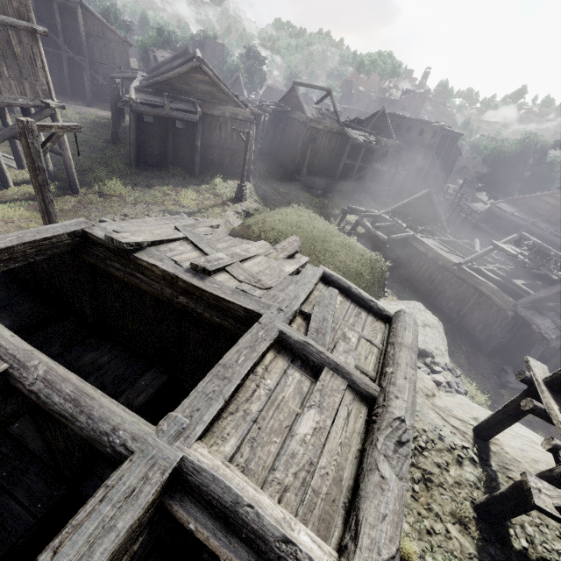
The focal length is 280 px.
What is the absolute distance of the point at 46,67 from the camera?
1309 centimetres

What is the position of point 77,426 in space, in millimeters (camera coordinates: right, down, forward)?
(-2023, 1455, 2797)

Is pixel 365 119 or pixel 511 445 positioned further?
pixel 365 119

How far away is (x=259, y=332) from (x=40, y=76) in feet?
56.8

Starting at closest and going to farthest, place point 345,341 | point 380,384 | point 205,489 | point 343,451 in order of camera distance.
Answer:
point 205,489
point 343,451
point 380,384
point 345,341

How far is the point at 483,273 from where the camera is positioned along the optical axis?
69.3 feet

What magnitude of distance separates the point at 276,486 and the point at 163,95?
83.8 feet

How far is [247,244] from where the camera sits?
743 centimetres

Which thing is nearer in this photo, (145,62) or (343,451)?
(343,451)

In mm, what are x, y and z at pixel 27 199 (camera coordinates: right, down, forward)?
(-13221, -4239, 14664)

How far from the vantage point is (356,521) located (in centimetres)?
275

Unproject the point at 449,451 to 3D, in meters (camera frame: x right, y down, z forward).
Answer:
(4.44, 4.51, 7.38)

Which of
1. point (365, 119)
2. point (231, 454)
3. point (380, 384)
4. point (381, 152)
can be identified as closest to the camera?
point (231, 454)

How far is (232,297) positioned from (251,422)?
2083 millimetres

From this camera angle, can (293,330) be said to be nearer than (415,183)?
Yes

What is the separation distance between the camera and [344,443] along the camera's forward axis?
3.54m

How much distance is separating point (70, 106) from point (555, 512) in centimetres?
4817

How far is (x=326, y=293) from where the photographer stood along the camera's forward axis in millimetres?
5418

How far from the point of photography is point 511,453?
7.82 m

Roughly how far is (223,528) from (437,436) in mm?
7424

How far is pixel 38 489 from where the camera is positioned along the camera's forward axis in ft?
15.2

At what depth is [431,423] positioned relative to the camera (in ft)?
25.3

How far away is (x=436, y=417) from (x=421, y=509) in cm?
289
